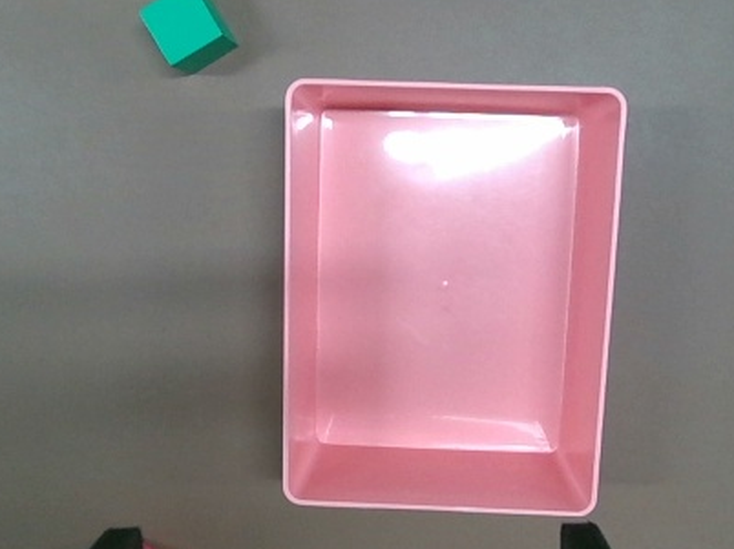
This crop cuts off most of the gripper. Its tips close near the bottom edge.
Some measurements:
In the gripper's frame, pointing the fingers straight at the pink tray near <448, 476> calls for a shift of 55 mm to the right and 157 mm down.
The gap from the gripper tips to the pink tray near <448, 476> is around 449 mm.
